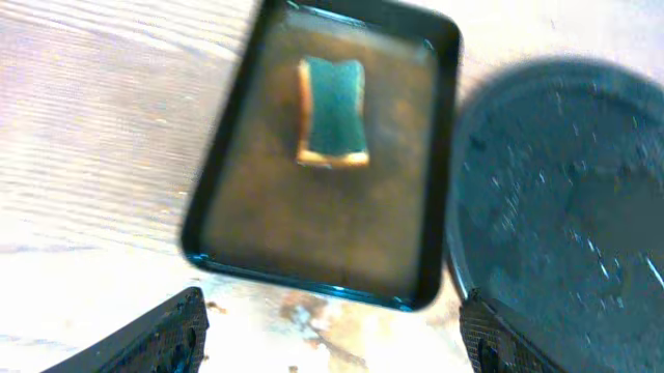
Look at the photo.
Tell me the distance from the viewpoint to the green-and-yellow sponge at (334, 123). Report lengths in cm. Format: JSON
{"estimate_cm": 27.2}
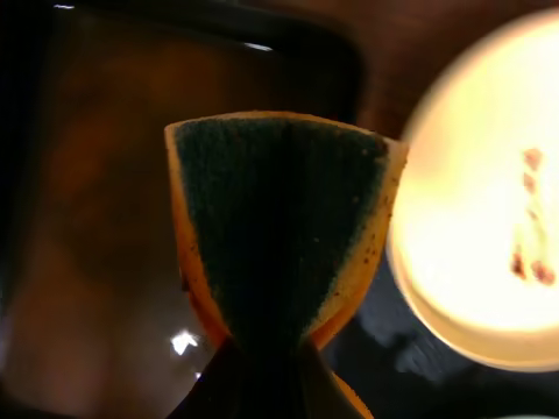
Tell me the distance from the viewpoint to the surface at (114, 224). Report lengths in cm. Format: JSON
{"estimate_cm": 22.0}
